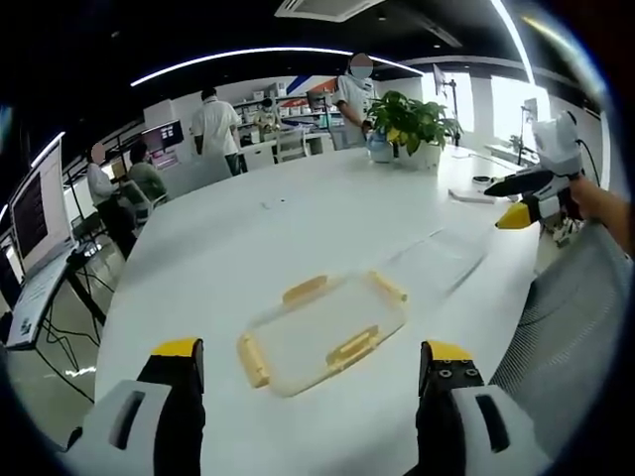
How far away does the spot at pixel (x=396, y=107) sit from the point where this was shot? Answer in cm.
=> 61.4 cm.
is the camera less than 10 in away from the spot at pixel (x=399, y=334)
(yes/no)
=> Yes
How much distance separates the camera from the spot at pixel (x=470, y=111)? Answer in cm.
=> Depth: 278.6 cm.
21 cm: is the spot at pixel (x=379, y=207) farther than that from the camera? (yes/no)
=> Yes
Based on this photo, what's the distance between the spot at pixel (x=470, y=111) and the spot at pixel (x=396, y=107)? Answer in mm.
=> approx 4313 mm
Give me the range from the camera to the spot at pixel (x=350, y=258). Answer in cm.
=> Around 32.8 cm.
